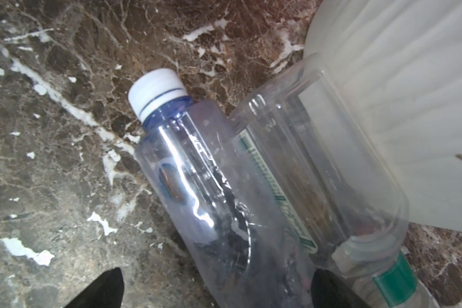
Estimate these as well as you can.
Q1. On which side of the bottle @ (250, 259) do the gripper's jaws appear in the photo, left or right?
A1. Left

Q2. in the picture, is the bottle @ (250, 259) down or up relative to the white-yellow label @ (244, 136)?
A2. Down

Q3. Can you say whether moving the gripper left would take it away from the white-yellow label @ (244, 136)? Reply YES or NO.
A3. YES

